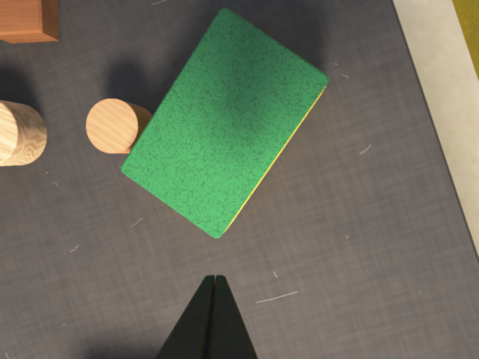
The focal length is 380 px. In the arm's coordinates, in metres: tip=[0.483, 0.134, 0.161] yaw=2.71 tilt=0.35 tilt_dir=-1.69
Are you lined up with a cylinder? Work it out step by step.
Cylinder: pixel (116, 125)
Spot straight below the gripper: (245, 229)
Gap right in the picture: about -0.062 m
Gap up in the picture: about 0.057 m
Picture right, in the arm's axes = (cos(yaw), sin(yaw)) = (cos(2.71), sin(2.71)) = (-0.908, 0.418)
Picture up, in the arm's axes = (-sin(yaw), cos(yaw)) = (-0.418, -0.908)
Move = gap right * picture right + gap up * picture up = -0.062 * (-0.908, 0.418) + 0.057 * (-0.418, -0.908) = (0.032, -0.078) m
Goal = tip + move = (0.483, 0.134) + (0.032, -0.078) = (0.515, 0.056) m
Length of the move = sqrt(0.032^2 + (-0.078)^2) = 0.084 m
Lined up (within 0.02 m)? 0.084 >= 0.02, so no
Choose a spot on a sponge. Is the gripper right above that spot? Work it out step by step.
Sponge: pixel (224, 123)
Spot straight below the gripper: (245, 229)
Gap right in the picture: about -0.005 m
Gap up in the picture: about 0.057 m
Picture right, in the arm's axes = (cos(yaw), sin(yaw)) = (cos(2.71), sin(2.71)) = (-0.908, 0.418)
Picture up, in the arm's axes = (-sin(yaw), cos(yaw)) = (-0.418, -0.908)
Move = gap right * picture right + gap up * picture up = -0.005 * (-0.908, 0.418) + 0.057 * (-0.418, -0.908) = (-0.019, -0.054) m
Goal = tip + move = (0.483, 0.134) + (-0.019, -0.054) = (0.464, 0.080) m
Length of the move = sqrt((-0.019)^2 + (-0.054)^2) = 0.057 m
Lined up (within 0.02 m)? 0.057 >= 0.02, so no
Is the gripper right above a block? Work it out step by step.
Block: pixel (28, 21)
Spot straight below the gripper: (245, 229)
Gap right in the picture: about -0.114 m
Gap up in the picture: about 0.115 m
Picture right, in the arm's axes = (cos(yaw), sin(yaw)) = (cos(2.71), sin(2.71)) = (-0.908, 0.418)
Picture up, in the arm's axes = (-sin(yaw), cos(yaw)) = (-0.418, -0.908)
Move = gap right * picture right + gap up * picture up = -0.114 * (-0.908, 0.418) + 0.115 * (-0.418, -0.908) = (0.055, -0.152) m
Goal = tip + move = (0.483, 0.134) + (0.055, -0.152) = (0.538, -0.018) m
Length of the move = sqrt(0.055^2 + (-0.152)^2) = 0.162 m
Lined up (within 0.02 m)? 0.162 >= 0.02, so no
